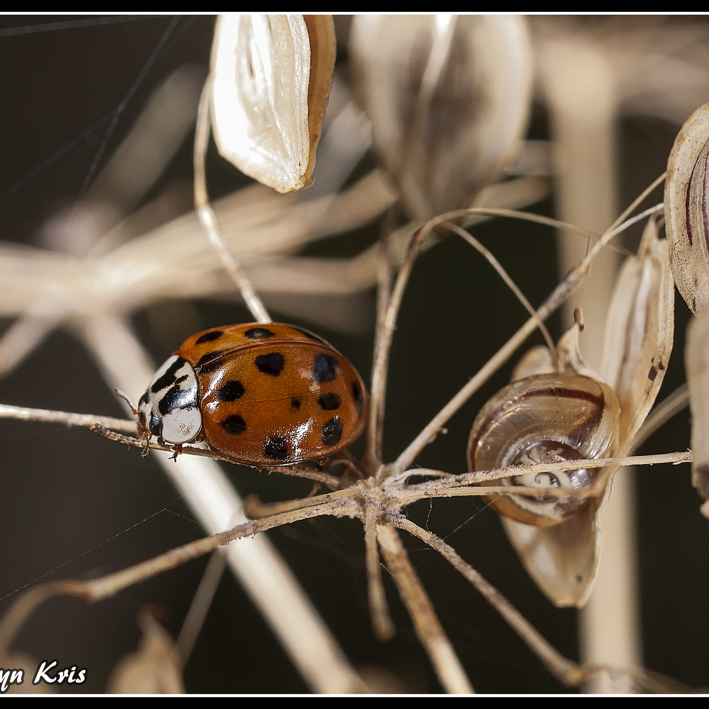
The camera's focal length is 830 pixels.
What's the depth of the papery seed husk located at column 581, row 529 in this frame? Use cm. 2.4 centimetres
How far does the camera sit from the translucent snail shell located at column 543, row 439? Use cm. 2.2 centimetres
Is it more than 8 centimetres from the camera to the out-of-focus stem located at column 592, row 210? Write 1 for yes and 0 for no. 0
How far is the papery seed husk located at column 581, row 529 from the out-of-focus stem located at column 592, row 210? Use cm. 1.8 centimetres
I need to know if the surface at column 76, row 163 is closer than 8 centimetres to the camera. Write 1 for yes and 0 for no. 1
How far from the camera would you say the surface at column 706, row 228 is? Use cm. 2.2 centimetres
